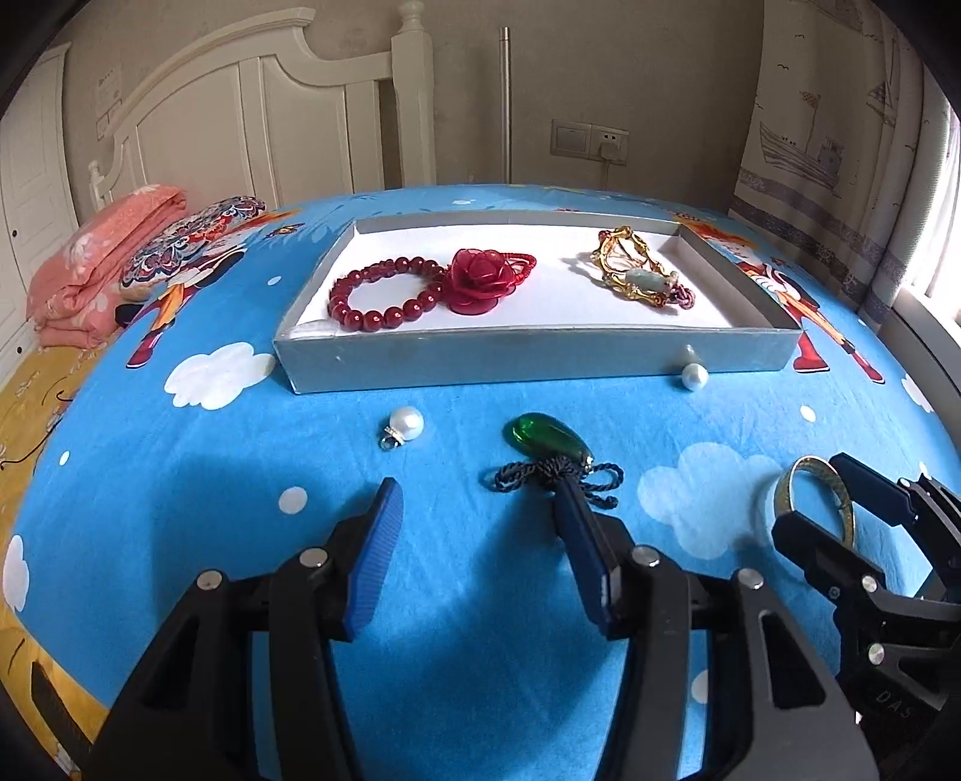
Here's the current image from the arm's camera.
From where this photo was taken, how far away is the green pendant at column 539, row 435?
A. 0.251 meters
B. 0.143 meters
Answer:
B.
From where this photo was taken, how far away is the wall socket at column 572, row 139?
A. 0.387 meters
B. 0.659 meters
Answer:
B.
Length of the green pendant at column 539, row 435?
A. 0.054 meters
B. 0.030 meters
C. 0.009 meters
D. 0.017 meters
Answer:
B.
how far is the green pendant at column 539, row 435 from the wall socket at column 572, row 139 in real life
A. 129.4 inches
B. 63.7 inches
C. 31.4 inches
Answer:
C.
